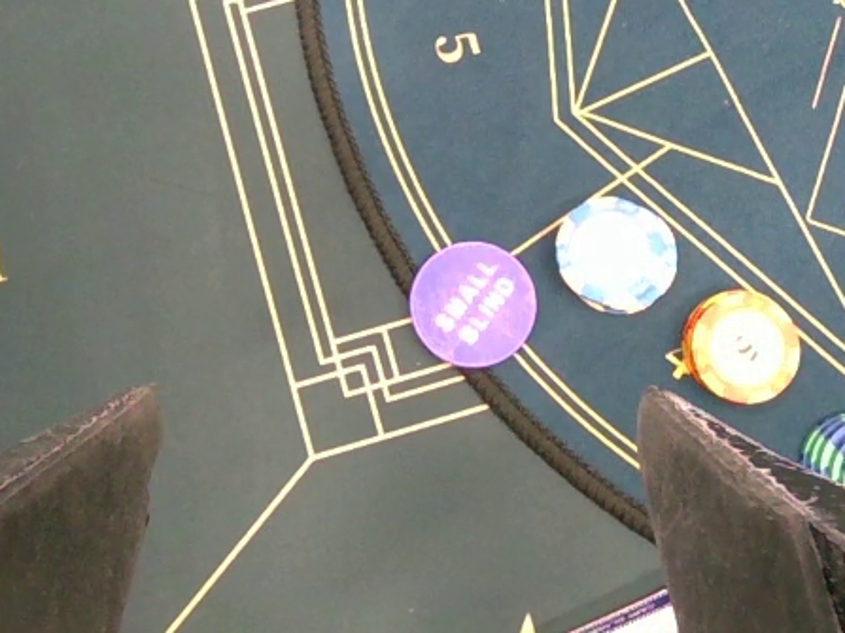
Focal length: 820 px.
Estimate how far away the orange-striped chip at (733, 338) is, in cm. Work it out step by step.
Real span ≈ 4.2 cm
Edge pixels: (700, 305), (783, 388)
Span in pixels = sqrt((783 - 700)^2 + (388 - 305)^2) = 117 px
Distance from the camera = focal length * real span / span in pixels = 820 * 4.2 / 117 = 29.4 cm
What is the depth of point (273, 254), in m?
0.32
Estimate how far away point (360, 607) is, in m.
0.30
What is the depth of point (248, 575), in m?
0.30
